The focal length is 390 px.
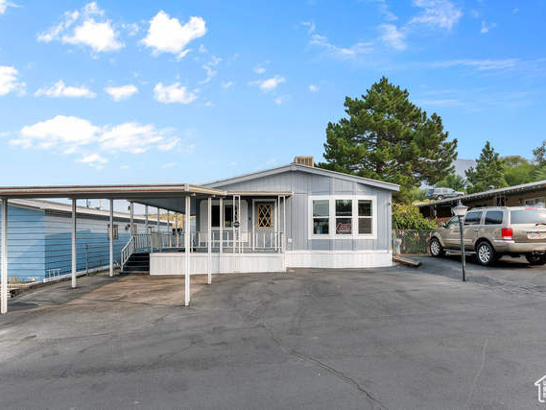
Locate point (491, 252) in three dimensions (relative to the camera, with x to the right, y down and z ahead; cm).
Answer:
(699, 150, 1245)

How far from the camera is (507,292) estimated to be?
9.24m

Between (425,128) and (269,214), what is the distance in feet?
65.6

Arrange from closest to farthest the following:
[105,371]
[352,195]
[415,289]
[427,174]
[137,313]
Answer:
[105,371], [137,313], [415,289], [352,195], [427,174]

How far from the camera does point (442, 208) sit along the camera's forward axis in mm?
29797

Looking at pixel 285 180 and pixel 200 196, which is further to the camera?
pixel 285 180

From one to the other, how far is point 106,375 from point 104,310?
388 centimetres

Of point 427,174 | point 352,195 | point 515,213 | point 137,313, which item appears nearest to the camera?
point 137,313

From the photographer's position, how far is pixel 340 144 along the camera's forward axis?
28.1 metres

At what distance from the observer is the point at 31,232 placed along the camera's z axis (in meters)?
12.9

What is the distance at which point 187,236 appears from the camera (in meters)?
8.49

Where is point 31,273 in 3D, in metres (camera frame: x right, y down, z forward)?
(-8.15, 2.30, 12.84)

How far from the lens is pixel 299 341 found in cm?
594

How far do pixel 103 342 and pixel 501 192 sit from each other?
1956 cm

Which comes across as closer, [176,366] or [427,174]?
[176,366]

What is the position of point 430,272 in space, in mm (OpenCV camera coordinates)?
(5204, 2223, 12858)

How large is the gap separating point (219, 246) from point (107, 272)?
5.06 metres

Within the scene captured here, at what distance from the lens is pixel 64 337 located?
655 cm

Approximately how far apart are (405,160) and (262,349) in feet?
86.4

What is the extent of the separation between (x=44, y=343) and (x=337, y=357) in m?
4.75

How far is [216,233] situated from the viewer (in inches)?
580

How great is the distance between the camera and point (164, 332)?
6560 millimetres
